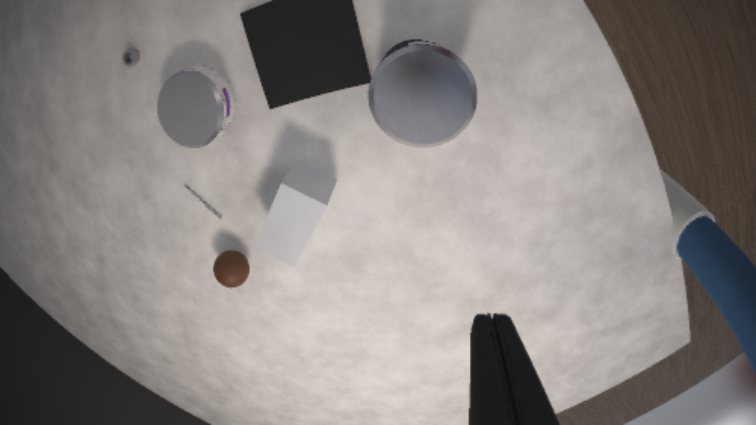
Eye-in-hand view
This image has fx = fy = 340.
### Depth of the can at (195, 106) from the viewer in inches? Roughly is fine.
around 11 inches

### How close are the fingertips to the ball, distance-wise in inches? Roughly is fine.
around 15 inches

### Does the can at (422, 94) lie on the left-hand or right-hand side of the gripper?
left

### How far are the pincers' tips from the nut in inches? Roughly is fine.
around 17 inches

### Determine whether the tile at (307, 44) is within 7.9 inches of the end-effector fingertips. Return a boolean.
false

